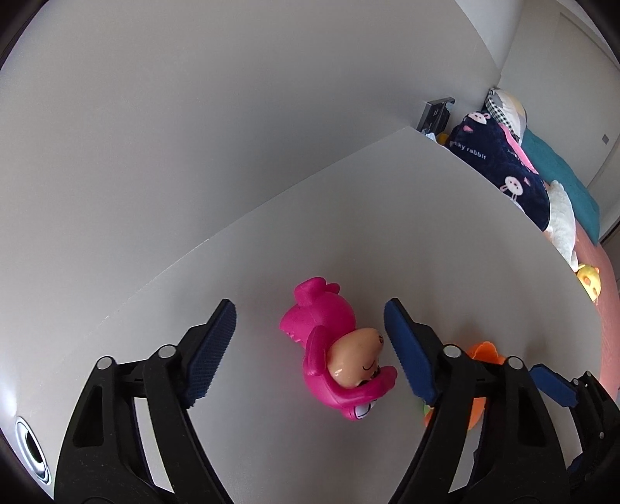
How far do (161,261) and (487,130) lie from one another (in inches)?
21.93

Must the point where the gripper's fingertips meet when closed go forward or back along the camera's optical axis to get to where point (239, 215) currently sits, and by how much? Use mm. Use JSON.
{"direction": "forward", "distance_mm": 30}

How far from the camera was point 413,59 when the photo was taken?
0.568 feet

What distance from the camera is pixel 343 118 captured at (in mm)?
172

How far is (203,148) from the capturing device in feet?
0.335

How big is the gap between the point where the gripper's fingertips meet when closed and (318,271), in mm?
26

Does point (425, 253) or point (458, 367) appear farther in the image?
point (425, 253)

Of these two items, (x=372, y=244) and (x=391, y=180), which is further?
(x=391, y=180)

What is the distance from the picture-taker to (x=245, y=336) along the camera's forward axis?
0.118 metres

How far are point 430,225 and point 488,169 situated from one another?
0.332 m

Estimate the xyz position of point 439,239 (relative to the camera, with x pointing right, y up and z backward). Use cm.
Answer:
(10.4, 0.7, -17.5)

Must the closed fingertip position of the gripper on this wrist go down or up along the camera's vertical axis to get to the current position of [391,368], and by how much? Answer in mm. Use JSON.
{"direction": "down", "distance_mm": 18}

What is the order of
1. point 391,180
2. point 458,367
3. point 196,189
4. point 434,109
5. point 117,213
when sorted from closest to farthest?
point 458,367, point 117,213, point 196,189, point 391,180, point 434,109

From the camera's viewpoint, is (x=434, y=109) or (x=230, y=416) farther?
(x=434, y=109)

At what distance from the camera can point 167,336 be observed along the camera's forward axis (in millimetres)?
110

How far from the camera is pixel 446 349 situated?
0.070 m

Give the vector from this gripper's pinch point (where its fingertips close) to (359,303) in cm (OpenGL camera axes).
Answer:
(2.8, 0.2, -0.6)

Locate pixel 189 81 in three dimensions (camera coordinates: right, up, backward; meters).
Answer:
(-0.050, 0.068, -0.071)

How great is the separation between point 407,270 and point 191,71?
0.167 meters

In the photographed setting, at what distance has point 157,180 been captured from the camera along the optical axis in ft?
0.303

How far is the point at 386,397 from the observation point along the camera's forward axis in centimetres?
10.6

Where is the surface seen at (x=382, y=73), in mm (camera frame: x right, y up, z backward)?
(61, 151, -159)

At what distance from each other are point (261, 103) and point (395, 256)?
12.9 cm

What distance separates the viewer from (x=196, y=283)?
0.130m

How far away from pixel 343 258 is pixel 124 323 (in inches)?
5.80

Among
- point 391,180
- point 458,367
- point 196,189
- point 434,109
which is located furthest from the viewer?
point 434,109

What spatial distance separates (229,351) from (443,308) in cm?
13.5
